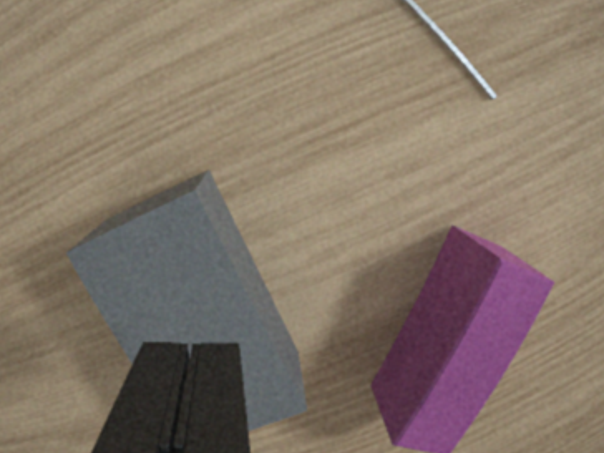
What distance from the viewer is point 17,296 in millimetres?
160

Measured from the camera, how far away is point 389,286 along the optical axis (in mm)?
173

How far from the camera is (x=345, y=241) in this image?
0.546 ft

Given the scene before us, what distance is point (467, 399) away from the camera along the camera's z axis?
0.470 feet

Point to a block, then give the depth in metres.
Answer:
[191, 291], 0.126 metres

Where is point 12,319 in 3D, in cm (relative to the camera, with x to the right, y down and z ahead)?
(-11.9, 3.9, 16.2)

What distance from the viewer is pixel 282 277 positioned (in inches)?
6.60

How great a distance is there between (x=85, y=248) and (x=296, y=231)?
7.3 centimetres

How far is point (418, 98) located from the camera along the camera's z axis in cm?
15.5

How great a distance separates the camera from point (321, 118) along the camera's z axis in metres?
0.154

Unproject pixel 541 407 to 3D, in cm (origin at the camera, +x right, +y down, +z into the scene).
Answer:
(12.3, 8.9, 20.0)

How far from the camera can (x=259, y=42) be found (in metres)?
0.145
